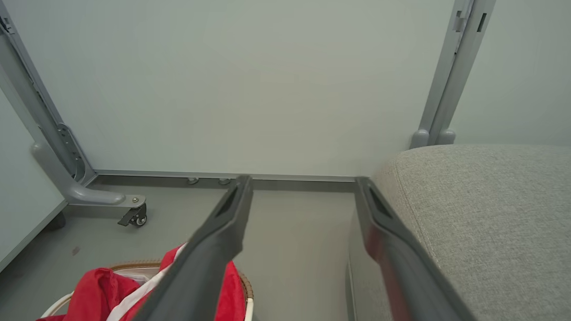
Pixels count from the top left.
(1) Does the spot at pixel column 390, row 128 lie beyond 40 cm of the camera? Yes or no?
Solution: Yes
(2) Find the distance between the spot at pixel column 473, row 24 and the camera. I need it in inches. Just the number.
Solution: 19.5
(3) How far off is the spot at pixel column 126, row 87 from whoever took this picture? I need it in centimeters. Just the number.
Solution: 63.5
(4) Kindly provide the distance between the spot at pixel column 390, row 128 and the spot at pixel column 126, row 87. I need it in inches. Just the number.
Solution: 26.1
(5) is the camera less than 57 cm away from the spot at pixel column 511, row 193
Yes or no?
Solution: Yes
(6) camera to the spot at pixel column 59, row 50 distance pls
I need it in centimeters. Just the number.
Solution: 59.3
